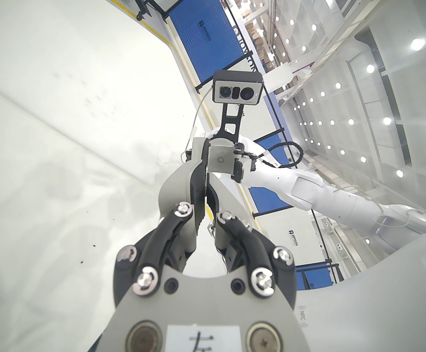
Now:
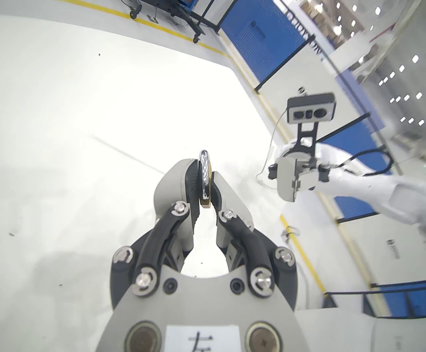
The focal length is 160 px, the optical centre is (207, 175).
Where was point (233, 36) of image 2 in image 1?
[180, 29]
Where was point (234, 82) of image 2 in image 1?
[170, 61]
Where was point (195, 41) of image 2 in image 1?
[138, 18]
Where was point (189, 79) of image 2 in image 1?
[113, 32]
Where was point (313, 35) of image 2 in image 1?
[251, 51]
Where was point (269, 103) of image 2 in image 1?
[207, 105]
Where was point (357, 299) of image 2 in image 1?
hidden
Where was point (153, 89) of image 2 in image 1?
[57, 21]
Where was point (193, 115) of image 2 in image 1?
[110, 70]
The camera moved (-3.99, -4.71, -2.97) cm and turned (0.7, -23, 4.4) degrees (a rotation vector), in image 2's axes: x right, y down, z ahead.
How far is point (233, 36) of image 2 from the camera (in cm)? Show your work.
Same point in image 1: (180, 29)
Lens distortion: too large to triangulate
Depth by eye ~ 289.8 cm
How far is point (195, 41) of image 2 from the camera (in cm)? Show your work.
Same point in image 1: (138, 18)
Lens distortion: too large to triangulate
Depth by eye ~ 225.2 cm
